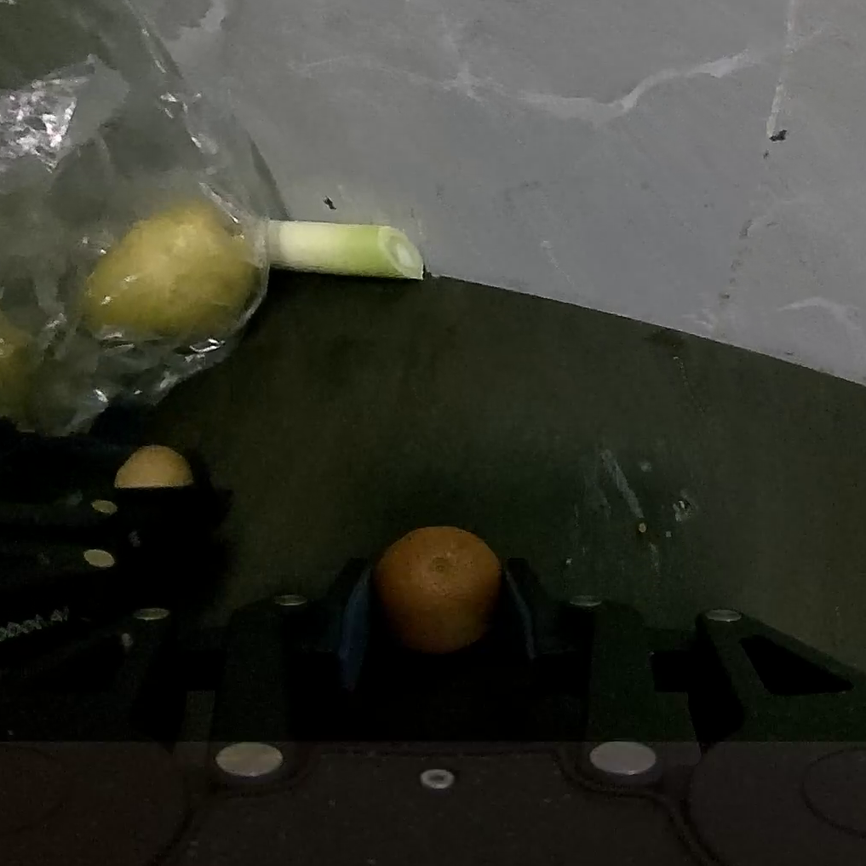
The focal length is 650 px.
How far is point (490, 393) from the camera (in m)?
0.214
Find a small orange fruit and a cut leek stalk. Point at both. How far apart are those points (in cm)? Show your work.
Small orange fruit: pixel (436, 589), depth ≈ 12.4 cm
Cut leek stalk: pixel (346, 248), depth ≈ 23.8 cm
Gap in the image plane ≈ 10.6 cm
Depth gap = 23.8 - 12.4 = 11.4 cm
Distance = √(gap in the image plane² + depth gap²) = √(10.6² + 11.4²) = 15.6 cm
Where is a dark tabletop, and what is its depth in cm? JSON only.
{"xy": [515, 415], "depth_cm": 20.8}
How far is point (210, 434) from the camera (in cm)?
21.8
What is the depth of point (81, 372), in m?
0.203
